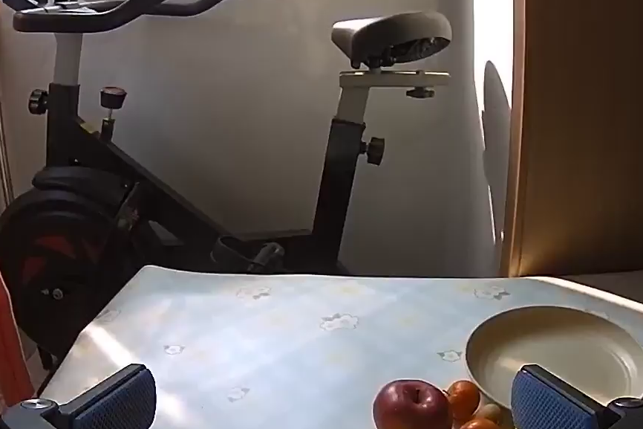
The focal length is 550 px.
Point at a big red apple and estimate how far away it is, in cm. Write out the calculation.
Position in the image: (409, 408)
Edge pixels: (374, 399), (451, 424)
Size in the image = √((451 - 374)² + (424 - 399)²) = 81 px
Physical size ≈ 6.5 cm
Depth = focal length × physical size / size in the image = 550 × 6.5 / 81 = 44.1 cm
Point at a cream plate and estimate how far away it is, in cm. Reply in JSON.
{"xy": [586, 351], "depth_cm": 53.9}
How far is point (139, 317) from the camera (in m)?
0.662
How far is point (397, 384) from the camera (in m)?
0.441
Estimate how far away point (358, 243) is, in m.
1.389
